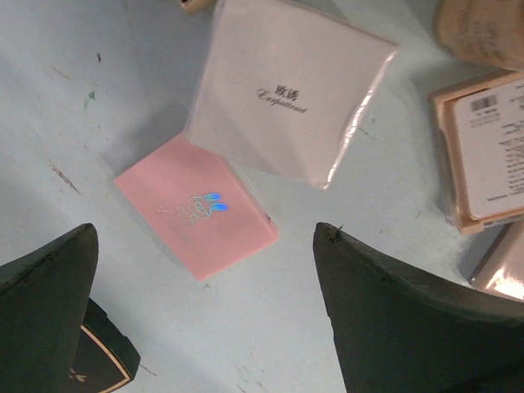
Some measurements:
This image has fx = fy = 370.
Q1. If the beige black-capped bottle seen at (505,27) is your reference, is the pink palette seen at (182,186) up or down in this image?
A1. down

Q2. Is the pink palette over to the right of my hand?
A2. No

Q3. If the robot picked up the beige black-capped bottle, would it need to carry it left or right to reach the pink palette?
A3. left

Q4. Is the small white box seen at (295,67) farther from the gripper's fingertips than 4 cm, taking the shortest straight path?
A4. Yes

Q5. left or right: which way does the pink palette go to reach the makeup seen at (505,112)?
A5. right

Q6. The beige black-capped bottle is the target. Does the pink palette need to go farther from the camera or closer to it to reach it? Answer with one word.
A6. closer

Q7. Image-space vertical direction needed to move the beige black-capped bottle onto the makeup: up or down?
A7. down

